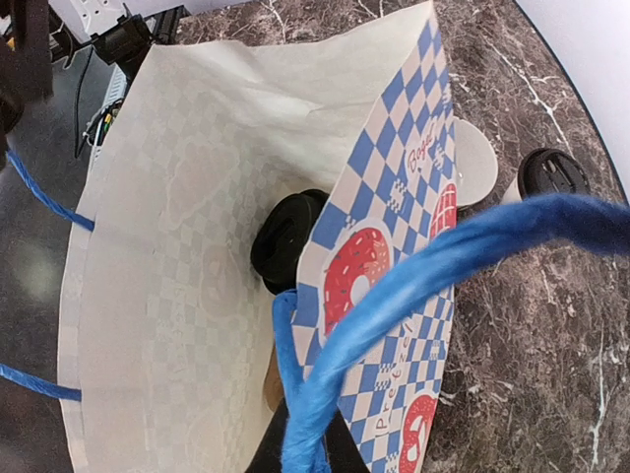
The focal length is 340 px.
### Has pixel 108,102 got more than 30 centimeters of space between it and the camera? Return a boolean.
true

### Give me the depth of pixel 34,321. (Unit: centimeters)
39 centimeters

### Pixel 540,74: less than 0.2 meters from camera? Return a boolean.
false

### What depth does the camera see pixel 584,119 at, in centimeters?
40 centimeters

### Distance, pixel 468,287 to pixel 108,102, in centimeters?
64 centimeters

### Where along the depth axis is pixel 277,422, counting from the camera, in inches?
3 inches

